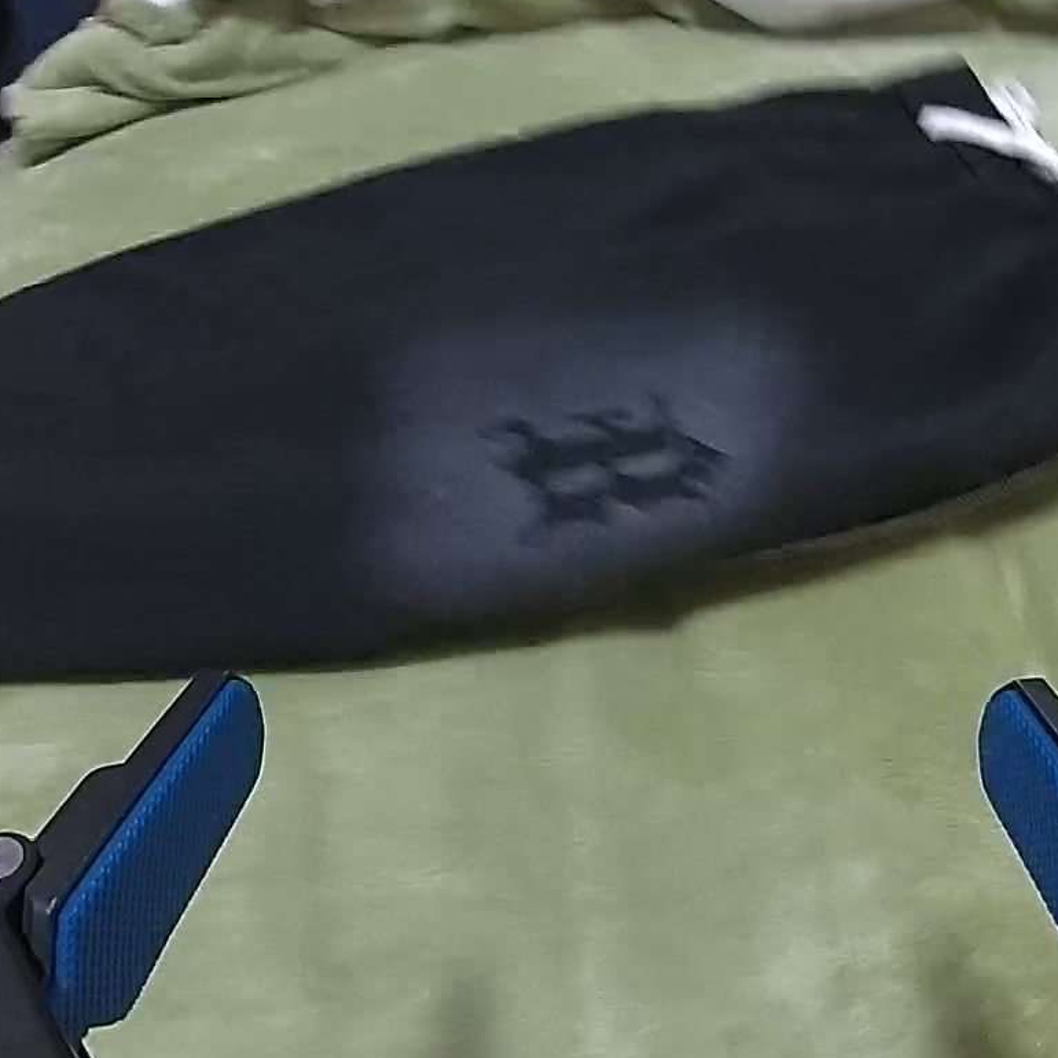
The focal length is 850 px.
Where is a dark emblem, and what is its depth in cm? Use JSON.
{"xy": [609, 462], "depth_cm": 26.6}
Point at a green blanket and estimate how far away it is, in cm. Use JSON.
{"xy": [640, 946], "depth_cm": 17.4}
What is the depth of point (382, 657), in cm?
24.4
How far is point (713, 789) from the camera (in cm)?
20.3
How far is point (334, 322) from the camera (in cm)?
33.7
